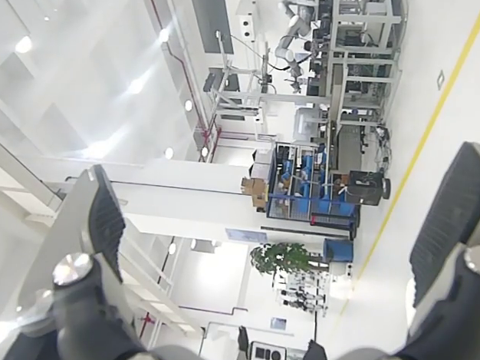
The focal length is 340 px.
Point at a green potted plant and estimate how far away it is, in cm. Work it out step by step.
Position in the image: (279, 258)
Endpoints: (250, 261), (311, 255)
Apparent size = sqrt((311 - 250)^2 + (261 - 255)^2) = 61 px
Physical size: about 111.0 cm
Depth = focal length * physical size / apparent size = 340 * 111.0 / 61 = 618.7 cm
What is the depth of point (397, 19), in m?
3.73
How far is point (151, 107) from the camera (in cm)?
740.0
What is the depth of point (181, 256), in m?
8.49
